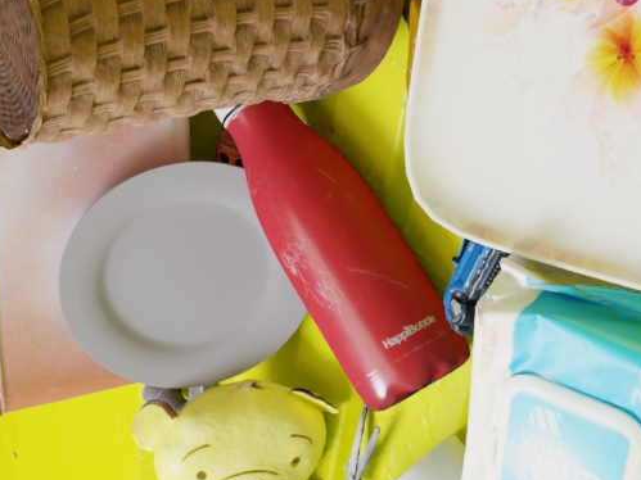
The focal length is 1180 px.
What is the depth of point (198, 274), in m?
0.800
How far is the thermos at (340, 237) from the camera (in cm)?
73.1
